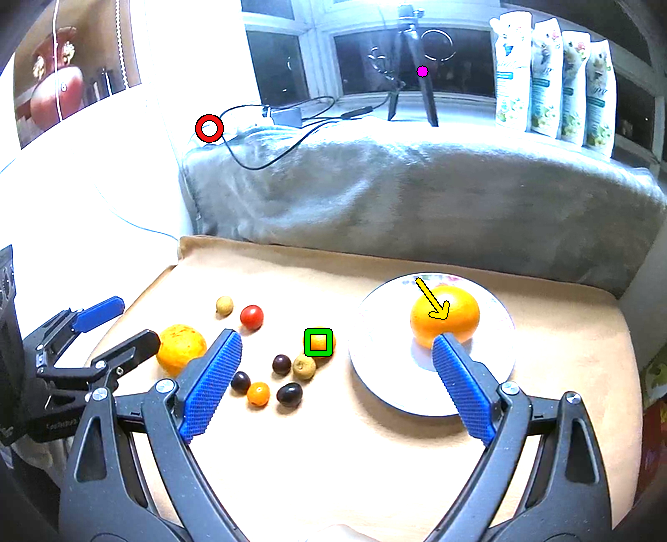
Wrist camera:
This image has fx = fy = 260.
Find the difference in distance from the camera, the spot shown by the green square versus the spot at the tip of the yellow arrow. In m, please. Seen from the camera, the spot shown by the green square lies further off than the spot at the tip of the yellow arrow by about 0.040 m.
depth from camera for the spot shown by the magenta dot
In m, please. Along the camera's viewing axis, the spot shown by the magenta dot is 0.272 m out.
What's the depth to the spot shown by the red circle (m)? Relative to the camera, the spot shown by the red circle sits at a depth of 0.451 m.
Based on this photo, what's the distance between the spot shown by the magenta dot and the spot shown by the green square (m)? A straight line from the spot shown by the magenta dot to the spot shown by the green square would be 0.381 m long.
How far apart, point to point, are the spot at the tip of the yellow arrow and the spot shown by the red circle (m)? In the real scene, the spot at the tip of the yellow arrow and the spot shown by the red circle are separated by 0.555 m, point to point.
